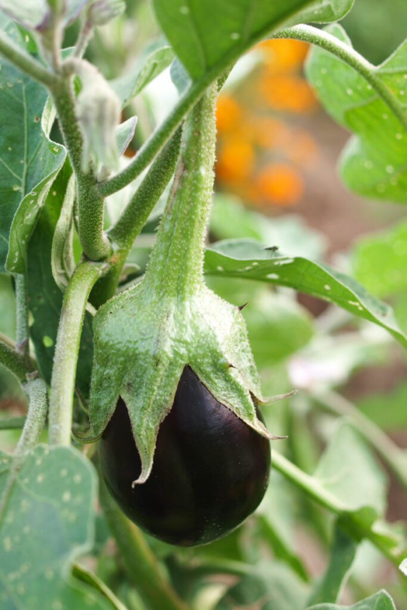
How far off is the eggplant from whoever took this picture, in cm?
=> 37.9 cm
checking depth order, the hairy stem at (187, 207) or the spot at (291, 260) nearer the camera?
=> the hairy stem at (187, 207)
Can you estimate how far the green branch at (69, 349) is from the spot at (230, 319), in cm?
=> 7.1 cm
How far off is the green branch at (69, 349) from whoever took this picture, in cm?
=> 36.1 cm
